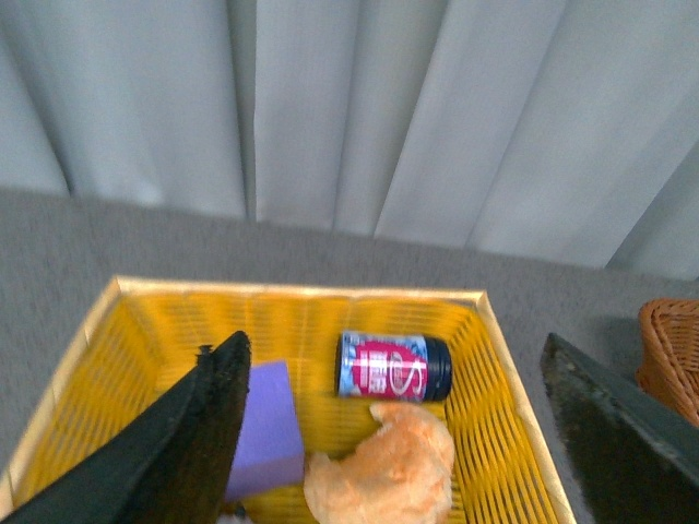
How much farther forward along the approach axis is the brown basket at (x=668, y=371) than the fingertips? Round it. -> 16 cm
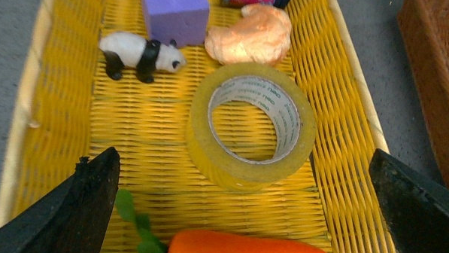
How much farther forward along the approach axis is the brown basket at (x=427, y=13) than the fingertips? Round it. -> 28 cm
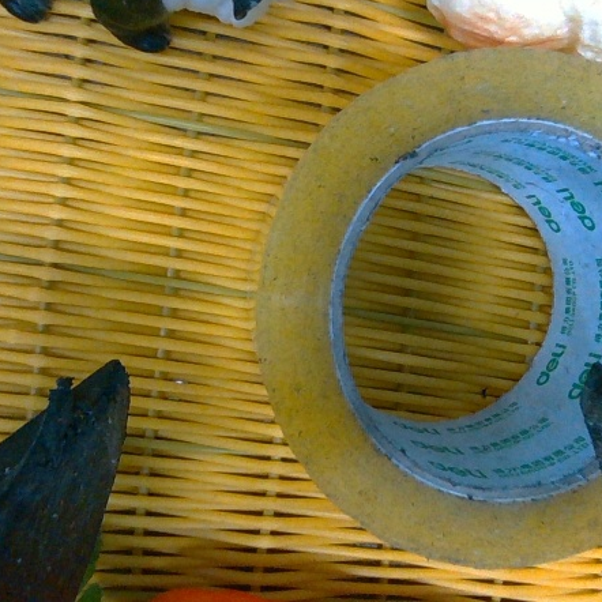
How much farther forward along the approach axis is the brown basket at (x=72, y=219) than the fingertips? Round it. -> 6 cm
